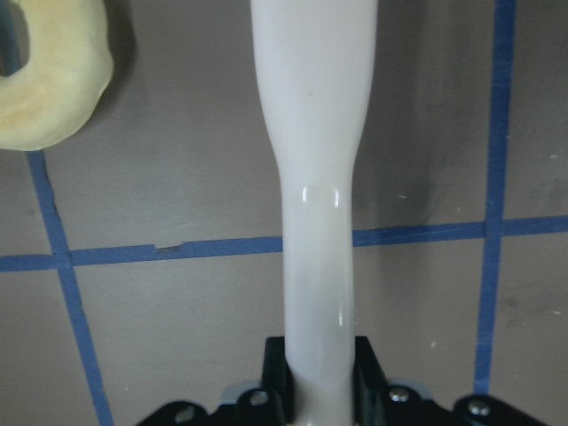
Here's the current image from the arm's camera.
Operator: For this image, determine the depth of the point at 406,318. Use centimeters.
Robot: Roughly 24.6cm.
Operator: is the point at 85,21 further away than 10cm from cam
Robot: Yes
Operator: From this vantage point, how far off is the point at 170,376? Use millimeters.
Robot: The camera is 261mm from the point at 170,376.
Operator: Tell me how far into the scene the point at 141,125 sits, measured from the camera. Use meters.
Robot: 0.213m, roughly.
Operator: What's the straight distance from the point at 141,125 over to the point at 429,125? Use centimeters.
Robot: Approximately 14.8cm.
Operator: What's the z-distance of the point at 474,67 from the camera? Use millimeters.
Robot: Somewhere near 202mm.
